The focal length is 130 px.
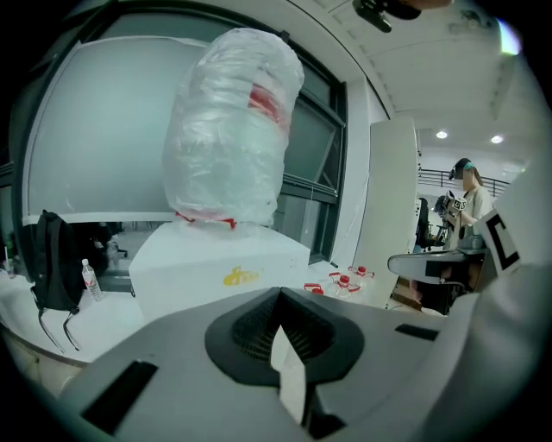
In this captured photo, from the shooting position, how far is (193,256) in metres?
0.15

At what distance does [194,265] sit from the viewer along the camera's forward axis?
13.7 centimetres

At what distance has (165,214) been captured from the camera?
57.6 cm

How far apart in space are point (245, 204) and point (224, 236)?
8.3 centimetres

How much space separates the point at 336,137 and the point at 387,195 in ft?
2.64

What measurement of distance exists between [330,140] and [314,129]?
25.5cm

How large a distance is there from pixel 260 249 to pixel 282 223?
1161 mm

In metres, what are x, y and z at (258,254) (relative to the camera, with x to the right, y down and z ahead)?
(-0.029, 0.049, 0.191)

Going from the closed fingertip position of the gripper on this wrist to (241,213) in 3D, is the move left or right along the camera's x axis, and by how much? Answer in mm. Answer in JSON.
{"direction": "left", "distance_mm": 62}

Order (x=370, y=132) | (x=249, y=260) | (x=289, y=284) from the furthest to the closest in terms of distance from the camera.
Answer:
(x=370, y=132)
(x=289, y=284)
(x=249, y=260)

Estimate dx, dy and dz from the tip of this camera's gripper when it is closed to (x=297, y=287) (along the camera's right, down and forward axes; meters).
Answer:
(0.034, 0.087, 0.148)

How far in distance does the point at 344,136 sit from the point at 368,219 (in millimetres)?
906

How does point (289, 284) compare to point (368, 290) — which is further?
point (368, 290)

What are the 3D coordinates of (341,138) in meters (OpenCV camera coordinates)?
(0.673, -0.884, 1.158)

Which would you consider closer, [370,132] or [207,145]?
[207,145]

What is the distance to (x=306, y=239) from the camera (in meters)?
1.59

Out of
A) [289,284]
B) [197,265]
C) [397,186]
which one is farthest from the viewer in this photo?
[397,186]

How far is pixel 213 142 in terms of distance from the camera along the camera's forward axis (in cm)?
14.7

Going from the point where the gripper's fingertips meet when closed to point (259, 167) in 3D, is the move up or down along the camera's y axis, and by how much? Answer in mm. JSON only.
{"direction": "up", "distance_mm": 138}

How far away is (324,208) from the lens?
1379 millimetres

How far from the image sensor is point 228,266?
0.16m

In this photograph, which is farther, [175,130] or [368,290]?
[368,290]

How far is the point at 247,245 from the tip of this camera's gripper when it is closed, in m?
0.12

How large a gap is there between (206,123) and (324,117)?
1417 millimetres

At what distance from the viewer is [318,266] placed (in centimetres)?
121.8

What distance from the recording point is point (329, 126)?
114.8 centimetres

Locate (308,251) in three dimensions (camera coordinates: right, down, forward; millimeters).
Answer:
(64, 61, 260)
